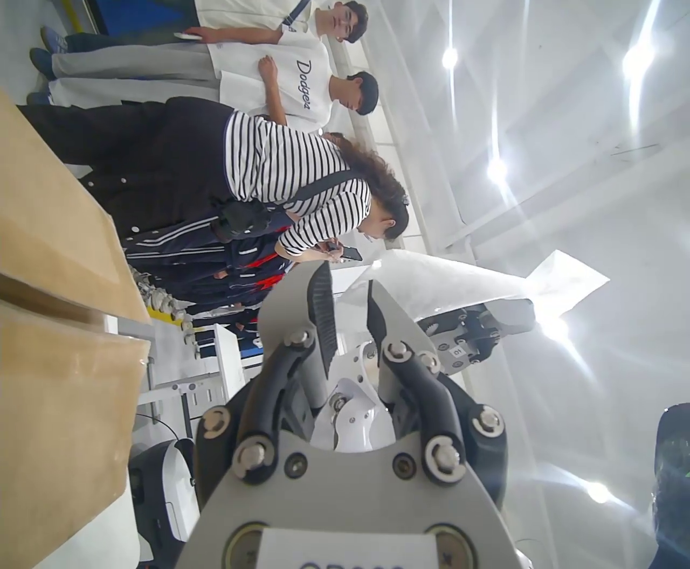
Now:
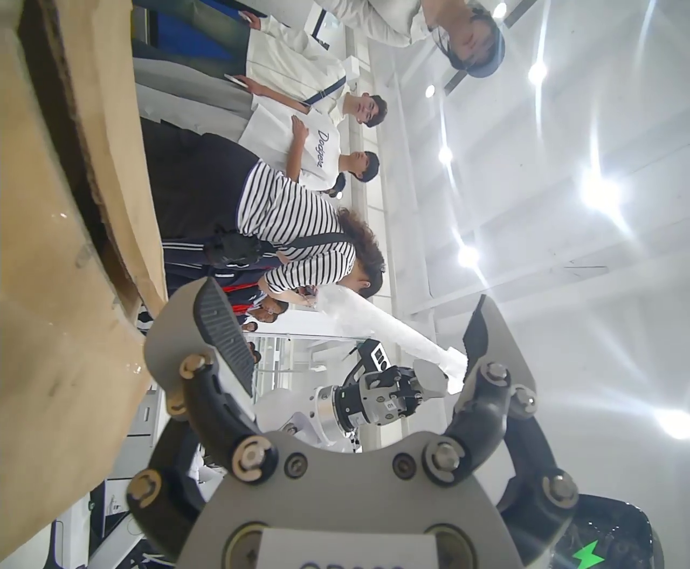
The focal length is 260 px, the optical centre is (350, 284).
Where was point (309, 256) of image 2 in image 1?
[319, 206]
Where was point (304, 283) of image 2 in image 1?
[322, 238]
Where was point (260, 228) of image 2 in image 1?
[257, 188]
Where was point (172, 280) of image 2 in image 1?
[200, 268]
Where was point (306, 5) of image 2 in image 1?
out of view
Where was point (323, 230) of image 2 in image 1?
[326, 172]
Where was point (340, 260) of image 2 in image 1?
[354, 202]
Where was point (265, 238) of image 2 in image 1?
[267, 198]
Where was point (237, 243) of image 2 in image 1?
[240, 212]
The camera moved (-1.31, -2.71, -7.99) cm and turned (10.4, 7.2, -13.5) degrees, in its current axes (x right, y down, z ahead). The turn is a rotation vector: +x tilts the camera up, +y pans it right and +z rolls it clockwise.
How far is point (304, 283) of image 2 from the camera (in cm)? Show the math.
Same point in image 1: (322, 238)
Lens distortion: small
Without the rotation = (322, 238) rotated by (-10.4, -7.2, 13.5) degrees = (295, 276)
Shift in x = 295 − 304 = -9 px, too small to triangulate
Estimated depth ≈ 88.0 cm
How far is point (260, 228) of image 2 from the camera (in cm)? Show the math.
Same point in image 1: (257, 188)
Lens distortion: small
Without the rotation = (257, 188) rotated by (-10.4, -7.2, 13.5) degrees = (245, 213)
Shift in x = 245 − 260 = -15 px
Pixels from centre = 245 − 350 = -105 px
Depth = (focal length × move right − pixels from centre × move ahead) ÷ shift = (260 × (-1.31) − (-105) × (-7.99)) ÷ (-15) = (-340.6 − 838.95) ÷ (-15) = -1179.55 ÷ (-15) = 78.6 cm
